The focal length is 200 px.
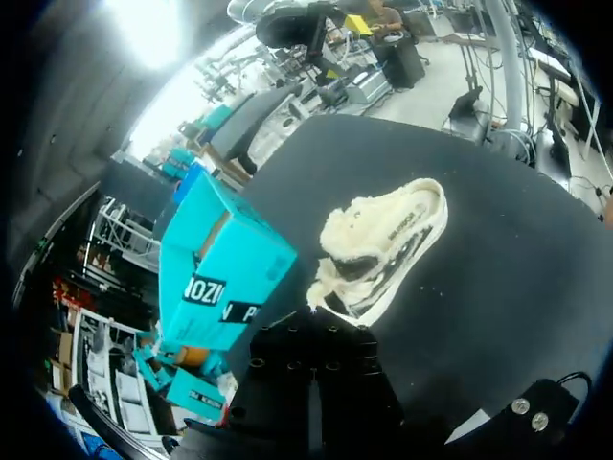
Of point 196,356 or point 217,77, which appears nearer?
point 217,77

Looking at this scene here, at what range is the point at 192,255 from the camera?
601 mm

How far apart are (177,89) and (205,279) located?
5.60 m

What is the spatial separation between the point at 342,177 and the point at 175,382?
145.9cm

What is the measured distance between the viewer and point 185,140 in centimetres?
406.4

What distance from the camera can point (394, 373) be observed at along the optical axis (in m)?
0.20

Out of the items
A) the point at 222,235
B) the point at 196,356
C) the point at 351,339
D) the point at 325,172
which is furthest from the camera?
the point at 196,356

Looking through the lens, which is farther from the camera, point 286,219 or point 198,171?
point 198,171

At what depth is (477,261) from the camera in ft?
0.66

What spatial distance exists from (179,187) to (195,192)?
0.87m

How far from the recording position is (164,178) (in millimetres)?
1259

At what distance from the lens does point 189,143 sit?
415.7 centimetres

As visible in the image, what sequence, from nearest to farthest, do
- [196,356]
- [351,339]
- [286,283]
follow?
1. [351,339]
2. [286,283]
3. [196,356]

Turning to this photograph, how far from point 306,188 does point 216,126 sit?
2.51m

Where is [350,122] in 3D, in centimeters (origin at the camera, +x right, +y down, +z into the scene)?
(10.4, -31.5, 48.9)

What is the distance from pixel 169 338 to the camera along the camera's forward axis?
0.27m

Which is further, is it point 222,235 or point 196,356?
point 196,356

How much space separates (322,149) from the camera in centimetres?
49.6

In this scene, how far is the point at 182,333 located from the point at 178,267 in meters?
0.28

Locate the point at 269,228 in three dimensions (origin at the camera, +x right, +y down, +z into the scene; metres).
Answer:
(-0.091, -0.016, 0.423)

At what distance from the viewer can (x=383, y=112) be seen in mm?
1560

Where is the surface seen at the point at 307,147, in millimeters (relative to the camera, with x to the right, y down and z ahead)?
(-13, -255, 540)

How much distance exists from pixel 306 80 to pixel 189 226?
115.41 inches
